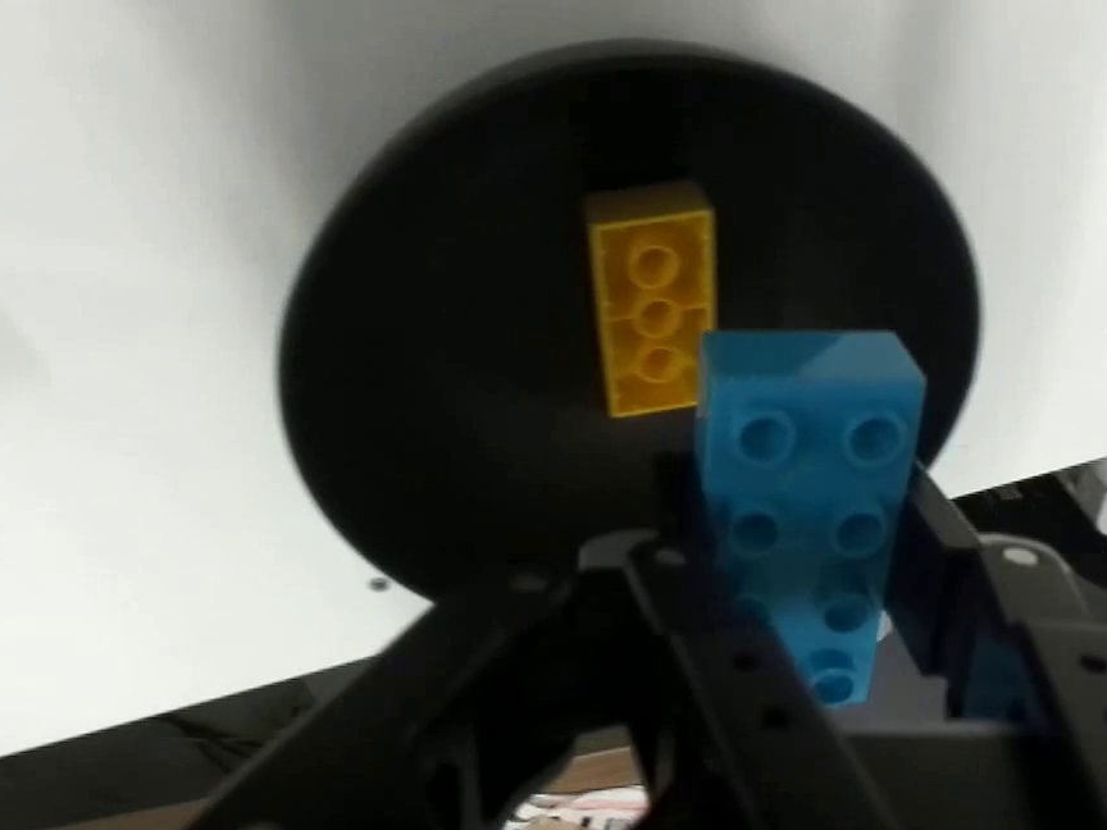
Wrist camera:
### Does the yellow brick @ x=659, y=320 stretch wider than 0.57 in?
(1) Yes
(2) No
(1) Yes

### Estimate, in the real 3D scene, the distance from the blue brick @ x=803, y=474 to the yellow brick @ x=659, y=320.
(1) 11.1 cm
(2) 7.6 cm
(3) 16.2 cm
(1) 11.1 cm

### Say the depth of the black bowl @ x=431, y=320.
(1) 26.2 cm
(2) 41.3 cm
(1) 26.2 cm

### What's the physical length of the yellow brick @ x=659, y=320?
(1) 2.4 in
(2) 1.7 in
(1) 2.4 in

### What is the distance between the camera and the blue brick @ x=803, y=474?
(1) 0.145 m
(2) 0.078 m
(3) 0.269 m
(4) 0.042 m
(1) 0.145 m

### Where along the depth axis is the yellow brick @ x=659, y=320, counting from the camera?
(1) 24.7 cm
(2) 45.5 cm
(1) 24.7 cm

